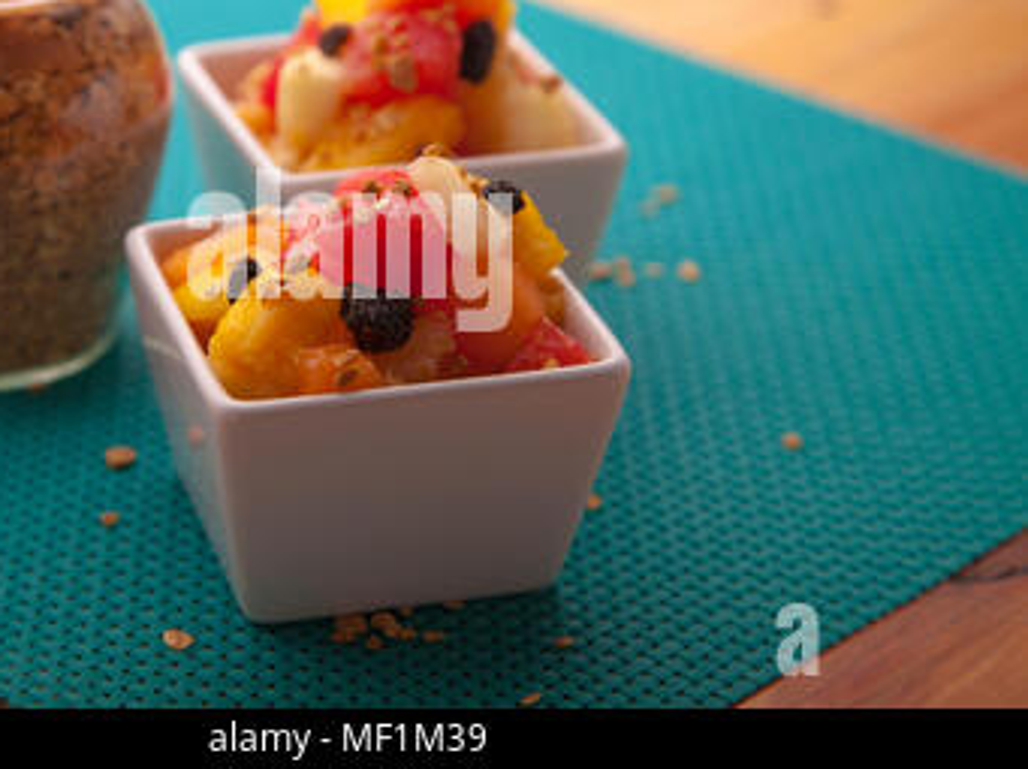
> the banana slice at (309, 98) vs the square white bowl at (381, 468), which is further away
The banana slice.
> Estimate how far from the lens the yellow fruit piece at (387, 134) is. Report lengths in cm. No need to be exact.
53 cm.
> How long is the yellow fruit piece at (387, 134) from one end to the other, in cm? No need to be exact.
3 cm.
